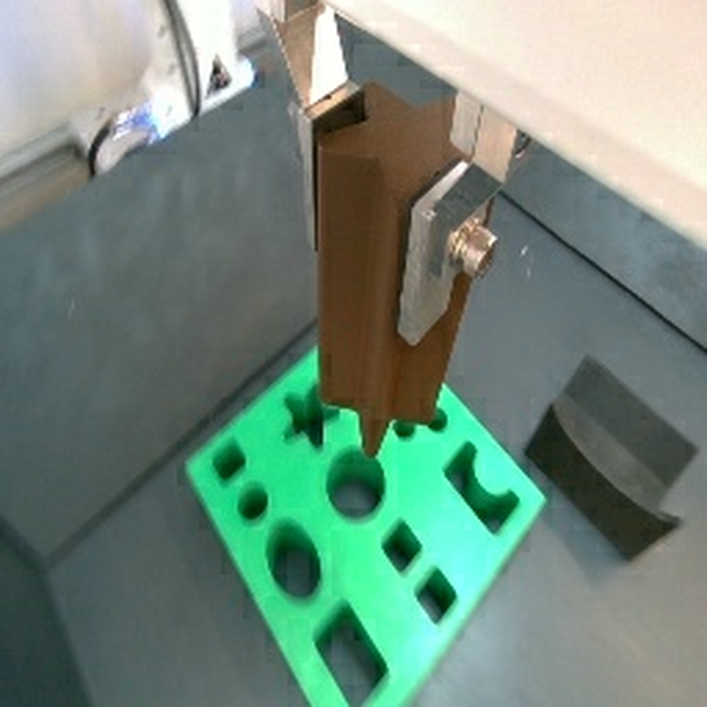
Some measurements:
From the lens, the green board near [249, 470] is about 15.3 inches away.
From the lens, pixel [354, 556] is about 14.0 inches away.
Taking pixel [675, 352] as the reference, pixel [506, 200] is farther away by 4.8 inches.
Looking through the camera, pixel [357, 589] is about 13.6 inches away.
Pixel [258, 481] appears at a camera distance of 15.1 inches.
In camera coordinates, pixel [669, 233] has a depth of 23.7 inches.
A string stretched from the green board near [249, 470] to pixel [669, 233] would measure 24.3 inches.
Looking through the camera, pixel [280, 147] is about 18.9 inches away.
